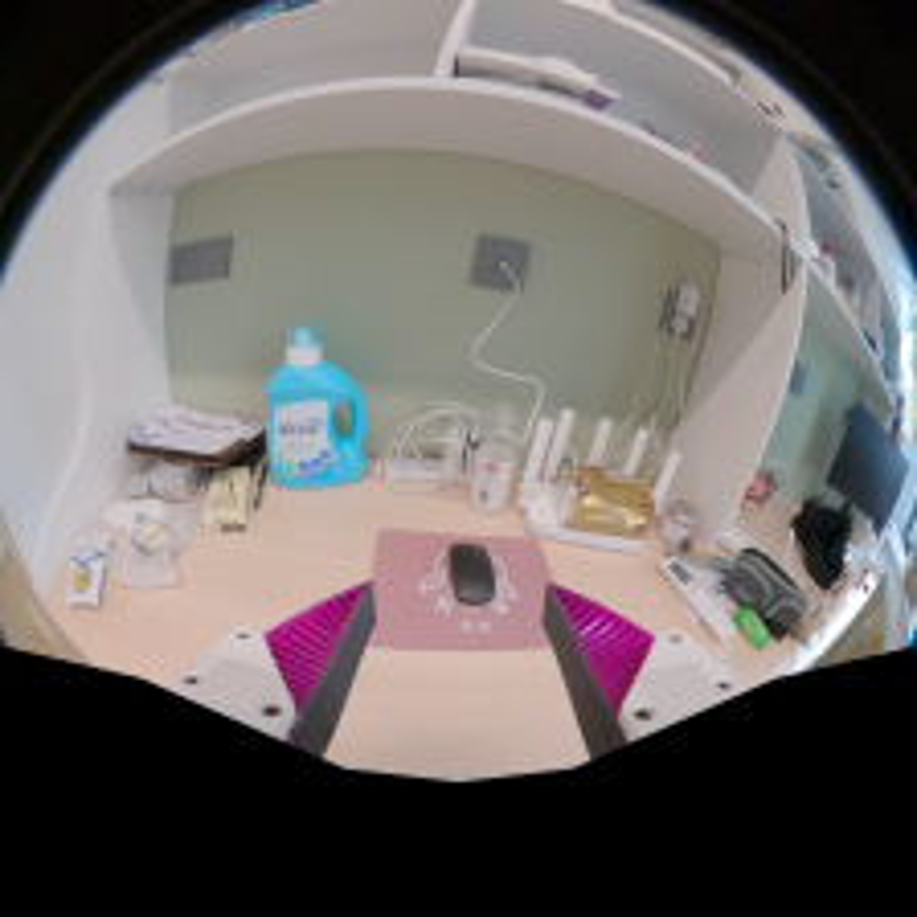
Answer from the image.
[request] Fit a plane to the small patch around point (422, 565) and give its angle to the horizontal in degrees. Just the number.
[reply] 1
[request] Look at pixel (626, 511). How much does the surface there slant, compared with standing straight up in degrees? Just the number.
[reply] 32
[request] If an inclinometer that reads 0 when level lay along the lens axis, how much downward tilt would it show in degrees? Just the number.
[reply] 30
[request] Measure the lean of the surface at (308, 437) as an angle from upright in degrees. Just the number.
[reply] 1
